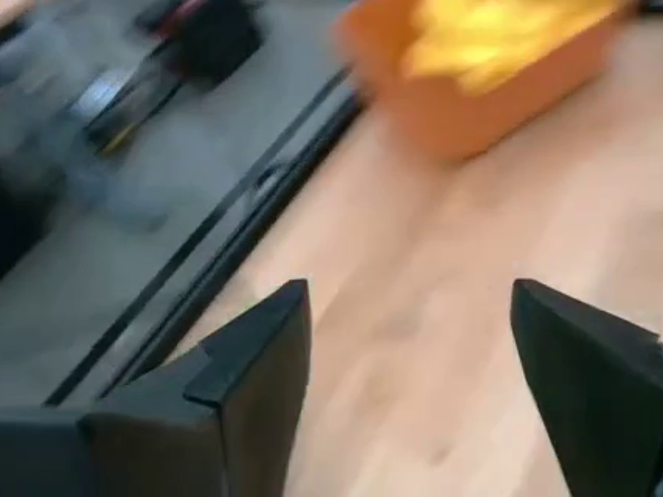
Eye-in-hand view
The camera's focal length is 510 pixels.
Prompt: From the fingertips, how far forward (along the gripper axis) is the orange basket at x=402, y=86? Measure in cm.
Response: 35.7 cm.

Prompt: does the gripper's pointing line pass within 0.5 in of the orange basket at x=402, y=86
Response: No.

